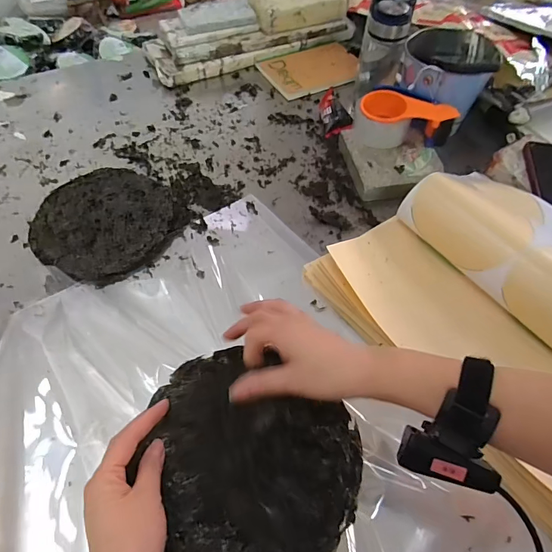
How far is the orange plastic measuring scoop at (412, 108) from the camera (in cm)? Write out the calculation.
Opposite edges: (365, 95), (454, 120)
Actual span ≈ 15.3 cm
Apparent span = √((454 - 365)² + (120 - 95)²) = 92 px
Focal length ≈ 400 px
Distance = focal length · actual span / apparent span = 400 · 15.3 / 92 = 66.5 cm
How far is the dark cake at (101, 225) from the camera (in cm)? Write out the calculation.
Opposite edges: (29, 225), (170, 225)
Actual span ≈ 20.9 cm
Apparent span = 170 - 29 = 141 px
Distance = focal length · actual span / apparent span = 400 · 20.9 / 141 = 59.3 cm
